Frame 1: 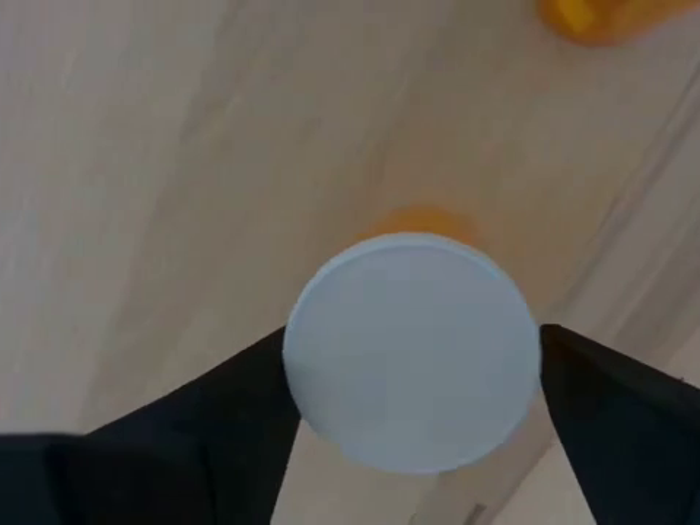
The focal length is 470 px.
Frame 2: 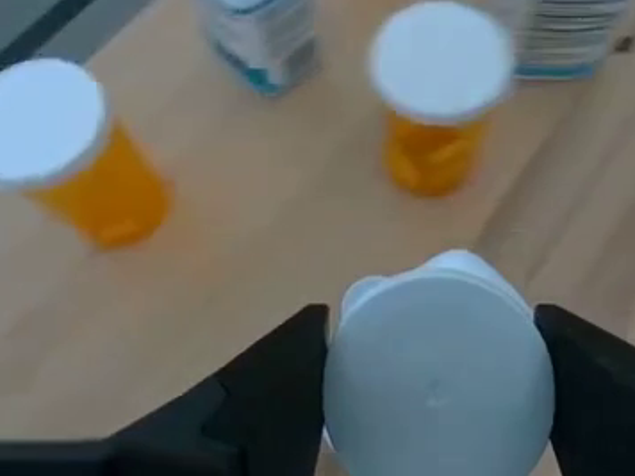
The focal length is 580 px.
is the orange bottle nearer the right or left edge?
Left
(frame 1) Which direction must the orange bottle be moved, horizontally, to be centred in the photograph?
Left
